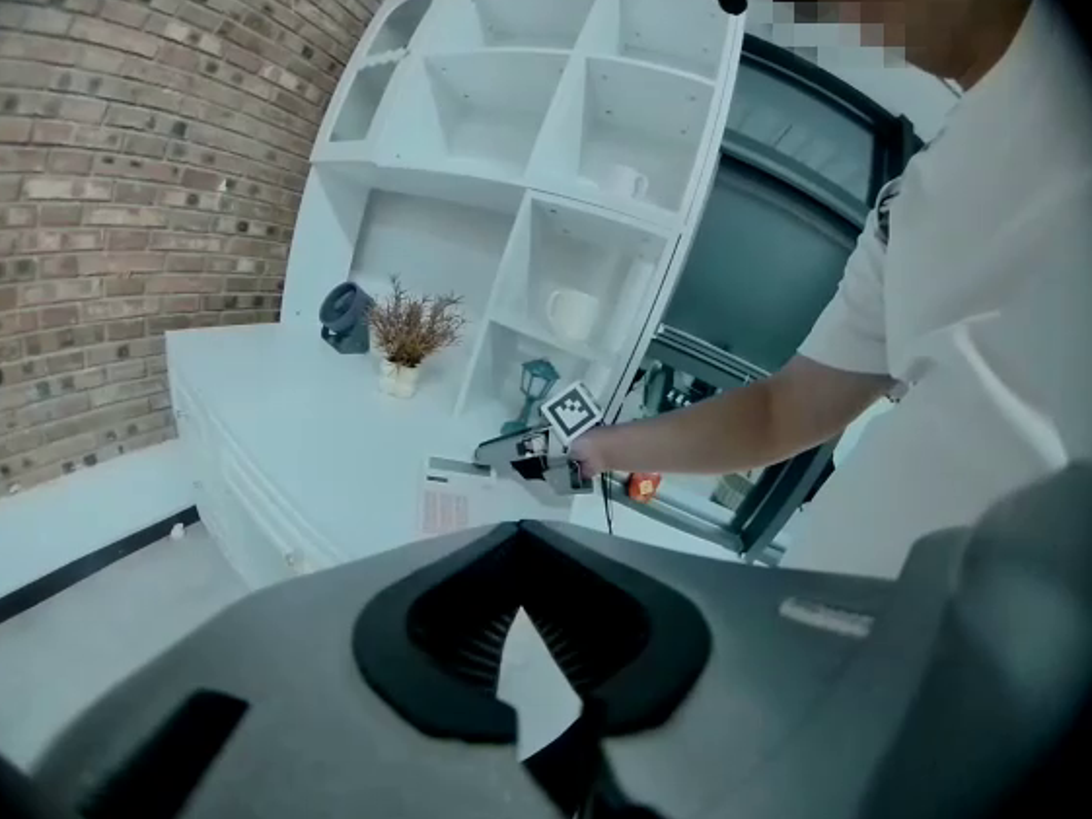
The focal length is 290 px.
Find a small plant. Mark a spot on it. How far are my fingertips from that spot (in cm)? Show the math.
Where the fingertips would meet: pixel (528, 517), depth: about 11.0 cm
Small plant: pixel (411, 325), depth: about 60.2 cm
Ahead = object depth - fingertip depth = 60.2 - 11.0 = 49.2 cm
Right of the fingertips: about -21.5 cm
Down from the fingertips: about -17.7 cm
Total distance = sqrt(ahead^2 + right^2 + down^2) = sqrt(49.2^2 + (-21.5)^2 + (-17.7)^2) = 56.5 cm
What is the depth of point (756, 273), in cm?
92.1
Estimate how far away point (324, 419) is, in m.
0.50
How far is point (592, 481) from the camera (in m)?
0.44
